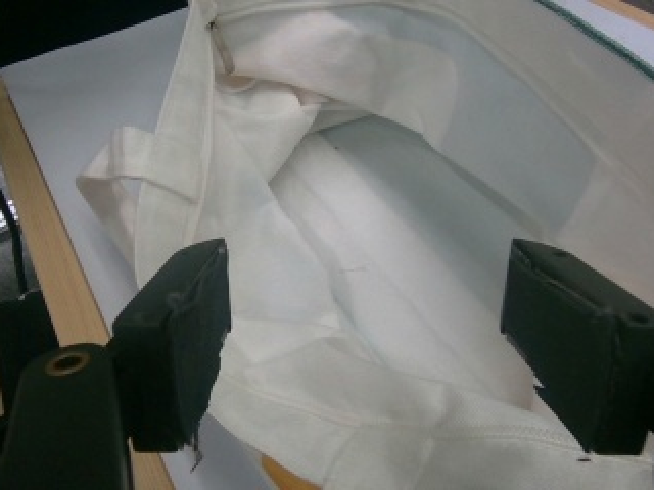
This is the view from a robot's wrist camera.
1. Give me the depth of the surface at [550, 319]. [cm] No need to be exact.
8
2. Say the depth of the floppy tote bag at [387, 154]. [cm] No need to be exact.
32
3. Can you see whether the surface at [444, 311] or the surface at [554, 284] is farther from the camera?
surface at [444, 311]
